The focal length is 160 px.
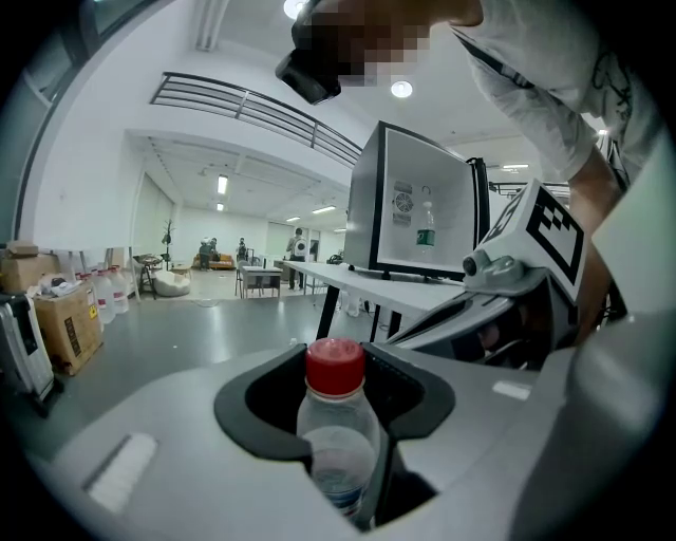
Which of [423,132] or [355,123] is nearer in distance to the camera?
[355,123]

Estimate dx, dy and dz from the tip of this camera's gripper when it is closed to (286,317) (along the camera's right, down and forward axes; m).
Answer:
(-0.584, 0.577, 1.785)

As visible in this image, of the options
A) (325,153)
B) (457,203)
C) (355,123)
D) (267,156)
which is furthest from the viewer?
(355,123)

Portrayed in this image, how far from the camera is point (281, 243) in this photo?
6223 millimetres

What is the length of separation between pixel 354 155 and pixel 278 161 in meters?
2.137

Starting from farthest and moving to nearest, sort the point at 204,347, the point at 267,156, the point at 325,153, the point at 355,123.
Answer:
the point at 355,123, the point at 325,153, the point at 267,156, the point at 204,347

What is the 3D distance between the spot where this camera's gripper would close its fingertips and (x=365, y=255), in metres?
0.339

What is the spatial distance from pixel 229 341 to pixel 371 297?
145.3 cm

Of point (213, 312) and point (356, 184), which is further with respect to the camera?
point (213, 312)

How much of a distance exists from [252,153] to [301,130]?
4.063ft

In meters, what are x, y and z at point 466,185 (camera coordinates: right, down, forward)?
(0.504, -0.309, 0.462)

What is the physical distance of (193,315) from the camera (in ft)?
4.864

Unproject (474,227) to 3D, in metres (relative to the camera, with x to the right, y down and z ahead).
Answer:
(0.514, -0.143, 0.461)

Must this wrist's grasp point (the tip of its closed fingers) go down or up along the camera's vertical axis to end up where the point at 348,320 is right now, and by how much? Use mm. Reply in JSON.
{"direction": "down", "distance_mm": 722}

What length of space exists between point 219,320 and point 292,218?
467.3 cm

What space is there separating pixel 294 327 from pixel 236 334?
60.3 centimetres

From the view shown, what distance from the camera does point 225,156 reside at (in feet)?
8.033

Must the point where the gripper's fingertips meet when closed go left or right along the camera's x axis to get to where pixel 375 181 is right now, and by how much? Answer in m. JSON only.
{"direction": "right", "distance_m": 0.105}

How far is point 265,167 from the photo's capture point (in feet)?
9.548

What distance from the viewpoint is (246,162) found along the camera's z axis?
103.83 inches

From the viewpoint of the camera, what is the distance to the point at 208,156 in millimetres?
2346

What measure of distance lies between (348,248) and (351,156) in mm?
3931

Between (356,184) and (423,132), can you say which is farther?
(423,132)

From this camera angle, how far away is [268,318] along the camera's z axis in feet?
5.884

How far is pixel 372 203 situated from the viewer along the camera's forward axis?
0.408m

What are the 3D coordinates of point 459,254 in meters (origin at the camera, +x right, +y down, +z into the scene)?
(0.486, -0.049, 0.518)

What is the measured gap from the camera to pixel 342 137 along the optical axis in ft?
10.514
